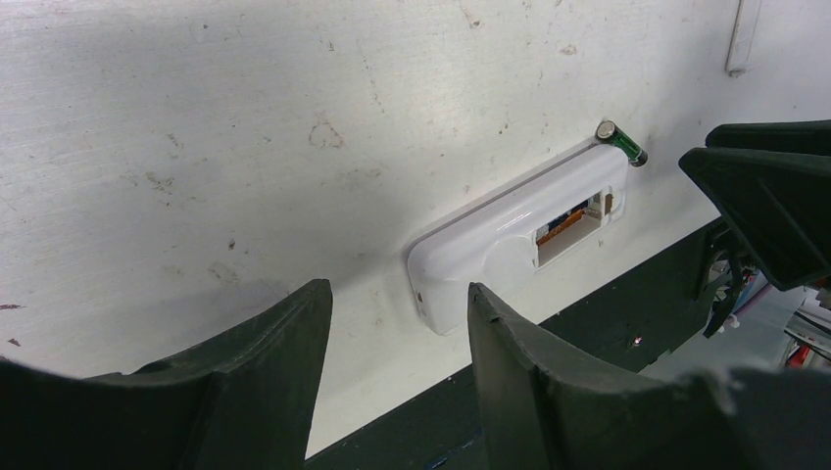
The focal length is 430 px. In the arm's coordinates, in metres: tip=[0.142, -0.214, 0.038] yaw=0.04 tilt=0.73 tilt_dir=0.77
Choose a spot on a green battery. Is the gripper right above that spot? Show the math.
Green battery: at (610, 134)
Where the gripper would land: (359, 256)
Offset right in the image ≈ 0.146 m
Offset up in the image ≈ 0.036 m
Image right, in the arm's axes = (cos(yaw), sin(yaw)) = (cos(0.04), sin(0.04)) = (0.999, 0.040)
Image up, in the arm's axes = (-sin(yaw), cos(yaw)) = (-0.040, 0.999)
Move = offset right * image right + offset up * image up = 0.146 * (0.999, 0.040) + 0.036 * (-0.040, 0.999) = (0.144, 0.042) m
Target = tip + move = (0.142, -0.214) + (0.144, 0.042) = (0.286, -0.172) m
Distance to move = sqrt(0.144^2 + 0.042^2) = 0.150 m
Lined up (within 0.02 m)? 0.150 >= 0.02, so no
